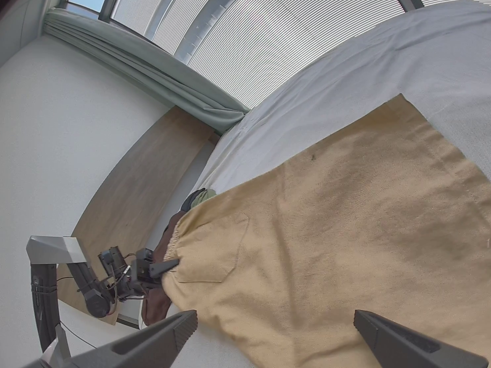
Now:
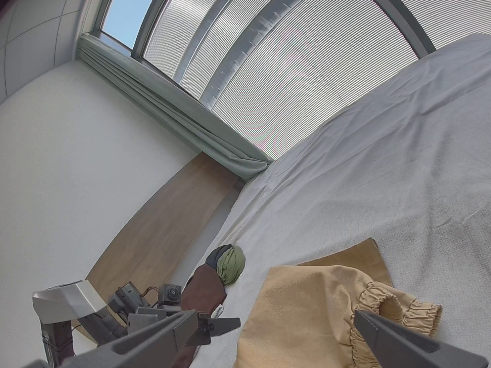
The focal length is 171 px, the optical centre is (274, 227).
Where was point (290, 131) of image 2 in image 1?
[267, 80]
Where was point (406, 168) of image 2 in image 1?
[374, 88]
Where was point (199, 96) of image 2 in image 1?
[173, 52]
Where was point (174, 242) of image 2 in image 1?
[150, 199]
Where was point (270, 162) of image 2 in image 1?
[247, 111]
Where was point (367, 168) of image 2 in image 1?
[337, 94]
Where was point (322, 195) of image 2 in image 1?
[292, 124]
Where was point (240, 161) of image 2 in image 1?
[215, 112]
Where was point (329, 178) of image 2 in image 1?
[301, 109]
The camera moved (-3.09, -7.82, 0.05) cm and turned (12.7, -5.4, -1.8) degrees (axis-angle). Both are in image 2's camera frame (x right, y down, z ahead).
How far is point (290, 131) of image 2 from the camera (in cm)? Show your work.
Same point in image 1: (267, 80)
Lens distortion: too large to triangulate
Depth by eye ~ 112.7 cm
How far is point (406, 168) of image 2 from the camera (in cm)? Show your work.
Same point in image 1: (374, 88)
Lens distortion: too large to triangulate
Depth by eye ~ 24.4 cm
